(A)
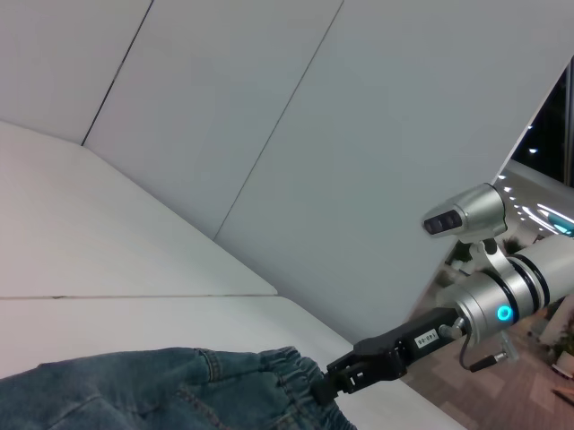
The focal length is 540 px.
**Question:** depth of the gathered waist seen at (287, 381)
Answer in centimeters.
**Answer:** Around 52.4 cm

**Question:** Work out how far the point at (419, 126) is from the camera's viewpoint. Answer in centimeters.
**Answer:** Around 86.3 cm

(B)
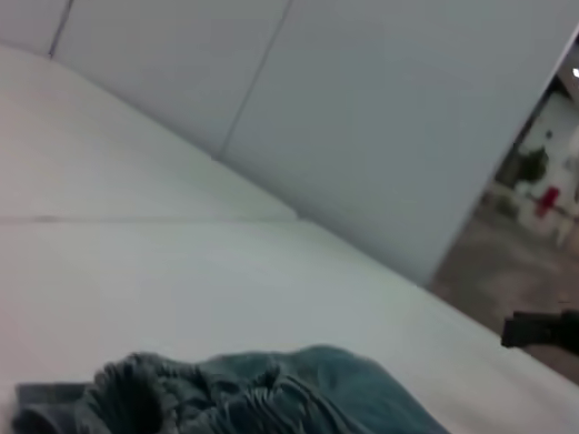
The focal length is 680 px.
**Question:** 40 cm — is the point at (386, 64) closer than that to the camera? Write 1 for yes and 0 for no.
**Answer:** 0

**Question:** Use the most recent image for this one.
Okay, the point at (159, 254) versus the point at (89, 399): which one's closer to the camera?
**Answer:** The point at (89, 399)

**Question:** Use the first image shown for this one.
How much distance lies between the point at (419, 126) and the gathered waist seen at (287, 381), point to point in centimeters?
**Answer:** Around 50.0 cm

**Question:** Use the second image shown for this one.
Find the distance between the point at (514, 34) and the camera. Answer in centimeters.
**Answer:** Around 84.3 cm

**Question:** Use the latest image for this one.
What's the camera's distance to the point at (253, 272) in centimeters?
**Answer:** Around 64.2 cm

